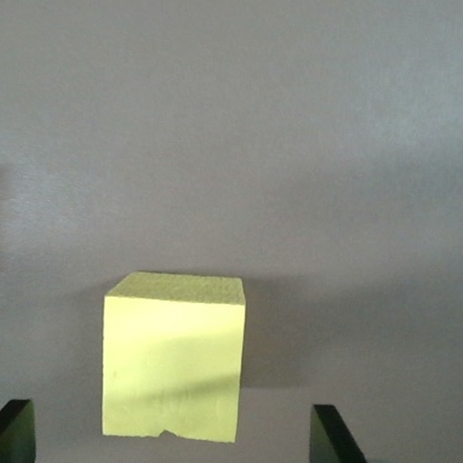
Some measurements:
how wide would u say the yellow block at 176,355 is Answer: approximately 60 mm
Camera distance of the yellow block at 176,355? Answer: approximately 199 mm
